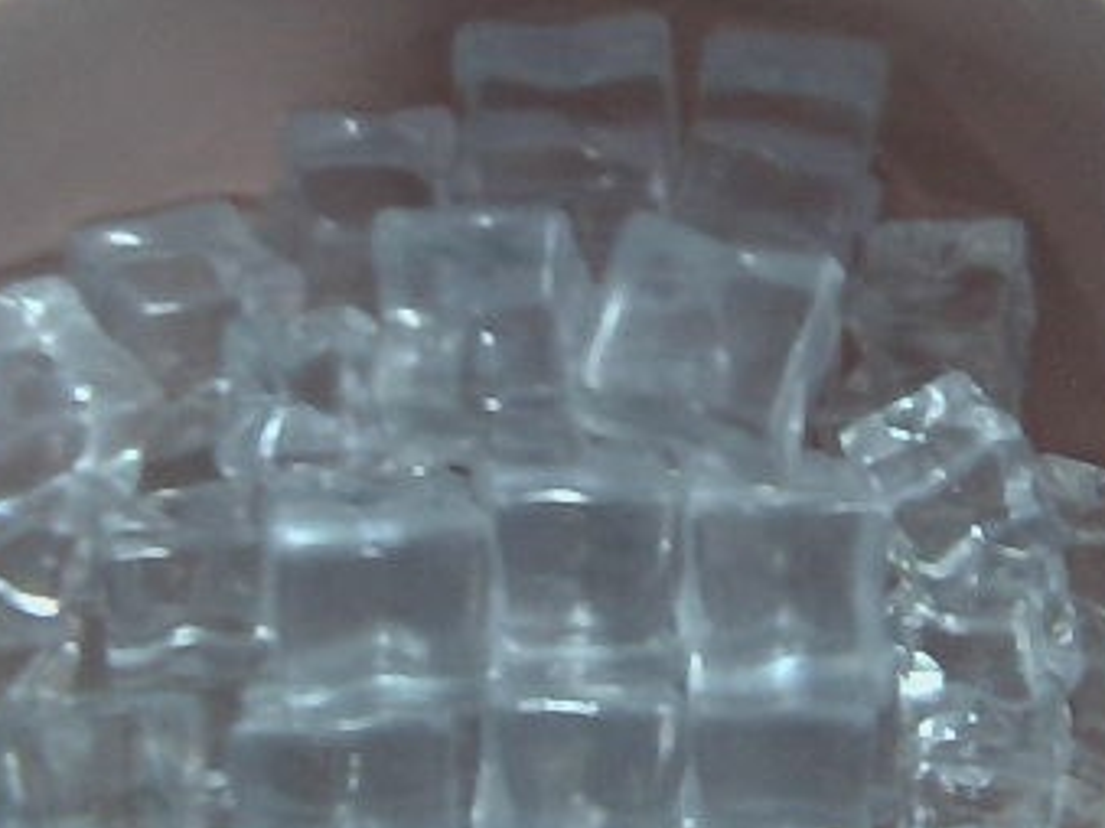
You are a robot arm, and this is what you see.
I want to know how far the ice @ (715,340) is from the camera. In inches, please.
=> 6.4 in
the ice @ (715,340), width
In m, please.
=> 0.026 m
